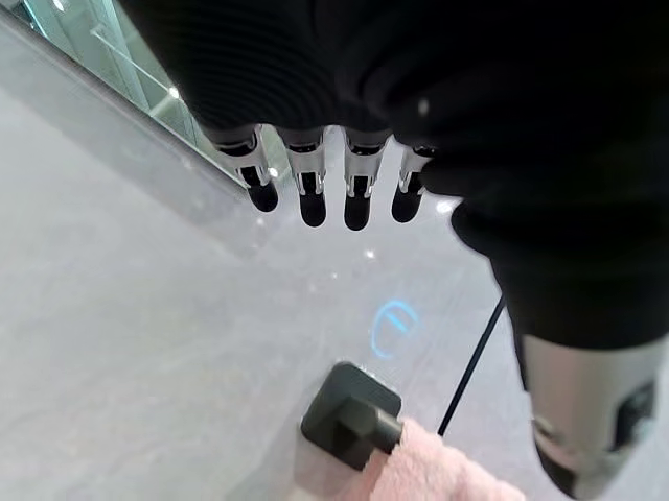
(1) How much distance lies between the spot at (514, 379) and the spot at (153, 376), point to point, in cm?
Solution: 31cm
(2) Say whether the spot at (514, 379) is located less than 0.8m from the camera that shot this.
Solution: yes
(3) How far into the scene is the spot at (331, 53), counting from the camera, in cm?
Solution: 6cm
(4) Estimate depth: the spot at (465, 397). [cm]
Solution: 30cm
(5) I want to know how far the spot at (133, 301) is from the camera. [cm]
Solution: 23cm
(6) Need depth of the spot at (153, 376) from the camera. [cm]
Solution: 23cm
